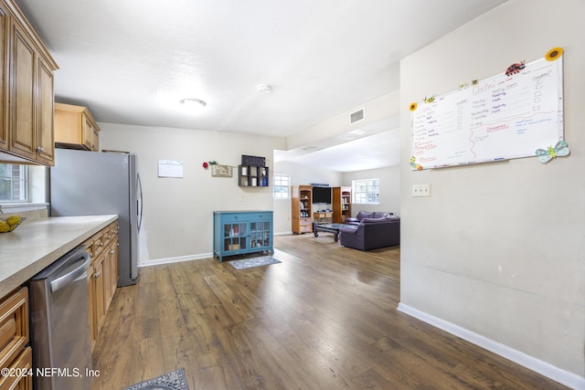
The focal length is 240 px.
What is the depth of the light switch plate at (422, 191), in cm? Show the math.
Opposite edges: (411, 190), (430, 190)
True size ~ 17.2 cm
Size in pixels = 430 - 411 = 19 px
Depth = focal length * true size / size in pixels = 240 * 17.2 / 19 = 217.3 cm
